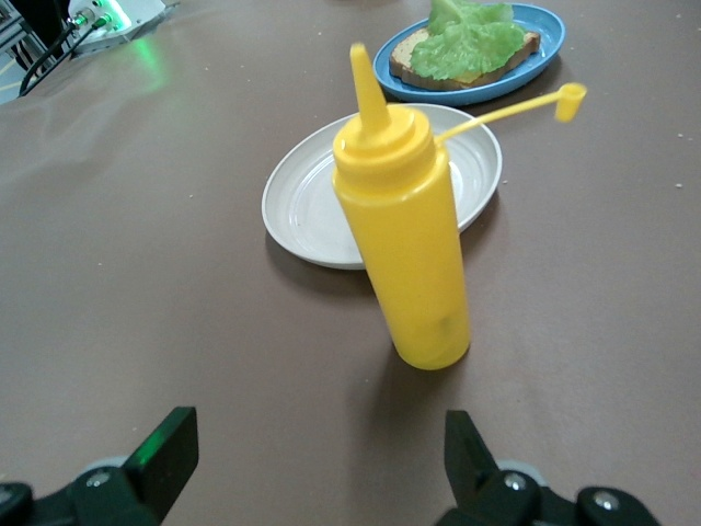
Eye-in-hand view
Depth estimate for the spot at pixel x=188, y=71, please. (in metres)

0.692

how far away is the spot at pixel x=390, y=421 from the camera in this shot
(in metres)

0.241

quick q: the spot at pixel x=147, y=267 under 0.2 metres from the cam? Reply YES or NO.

NO

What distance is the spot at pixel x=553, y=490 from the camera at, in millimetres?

197

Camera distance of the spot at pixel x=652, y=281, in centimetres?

25.4

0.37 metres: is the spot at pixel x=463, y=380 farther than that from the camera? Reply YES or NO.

NO

